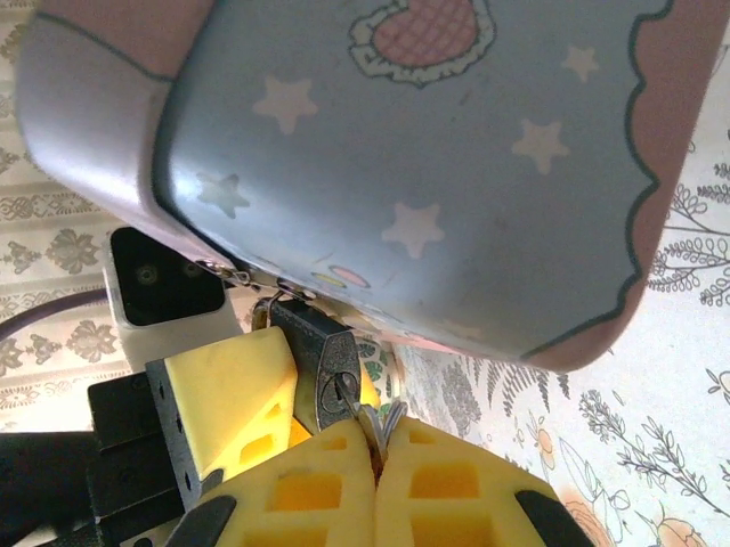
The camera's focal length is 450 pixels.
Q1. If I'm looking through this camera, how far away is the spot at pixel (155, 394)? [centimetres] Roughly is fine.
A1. About 14 cm.

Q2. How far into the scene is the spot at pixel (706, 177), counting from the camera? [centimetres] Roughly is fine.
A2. About 11 cm.

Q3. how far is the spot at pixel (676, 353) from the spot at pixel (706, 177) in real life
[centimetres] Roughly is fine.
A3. About 5 cm.

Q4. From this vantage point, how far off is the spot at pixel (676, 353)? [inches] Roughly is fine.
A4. About 5 in.

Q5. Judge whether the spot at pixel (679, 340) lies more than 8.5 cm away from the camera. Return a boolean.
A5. True

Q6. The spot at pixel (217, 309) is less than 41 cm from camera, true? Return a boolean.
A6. True

